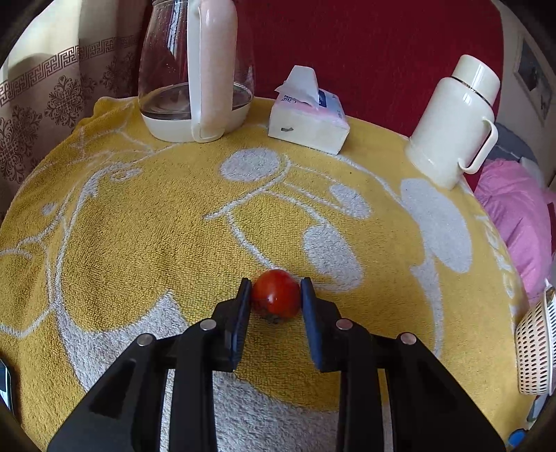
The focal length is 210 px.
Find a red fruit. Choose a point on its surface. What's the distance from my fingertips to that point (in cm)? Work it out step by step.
Where the fingertips would meet: pixel (275, 285), depth ≈ 13.1 cm
Red fruit: pixel (276, 293), depth ≈ 10.6 cm
Forward = object depth - fingertip depth = 10.6 - 13.1 = -2.5 cm
Right of the fingertips ≈ 0.1 cm
Down from the fingertips ≈ -0.2 cm
Total distance = √(forward² + right² + down²) = √((-2.5)² + 0.1² + (-0.2)²) = 2.5 cm
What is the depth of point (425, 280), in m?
0.15
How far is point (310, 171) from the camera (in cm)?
20.8
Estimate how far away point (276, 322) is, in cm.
11.4
